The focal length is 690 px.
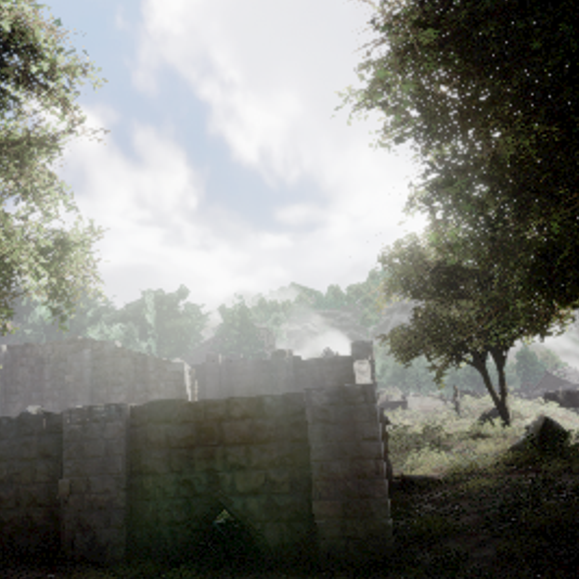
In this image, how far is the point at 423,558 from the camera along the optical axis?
12462 mm

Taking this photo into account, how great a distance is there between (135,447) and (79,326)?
6604 cm

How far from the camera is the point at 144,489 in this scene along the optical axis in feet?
45.3

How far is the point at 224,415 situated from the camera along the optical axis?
1396 centimetres

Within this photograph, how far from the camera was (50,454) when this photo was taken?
1423 centimetres

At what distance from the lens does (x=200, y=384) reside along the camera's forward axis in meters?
44.2

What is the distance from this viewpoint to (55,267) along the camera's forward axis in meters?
14.1

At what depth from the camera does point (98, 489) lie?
13.6 meters

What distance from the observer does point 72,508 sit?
1356 cm

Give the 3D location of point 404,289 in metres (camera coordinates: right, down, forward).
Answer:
(4.73, -0.13, 30.78)

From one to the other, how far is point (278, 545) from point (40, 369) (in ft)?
85.7

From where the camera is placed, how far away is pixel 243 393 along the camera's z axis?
43768 mm

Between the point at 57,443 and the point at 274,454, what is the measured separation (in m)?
4.56

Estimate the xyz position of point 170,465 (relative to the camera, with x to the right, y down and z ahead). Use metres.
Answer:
(-2.47, 3.43, 13.86)

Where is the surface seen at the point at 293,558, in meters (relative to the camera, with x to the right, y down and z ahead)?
(-0.04, 4.88, 13.18)

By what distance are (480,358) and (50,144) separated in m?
22.6

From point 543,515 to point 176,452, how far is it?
677cm

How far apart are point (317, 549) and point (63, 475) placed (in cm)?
514
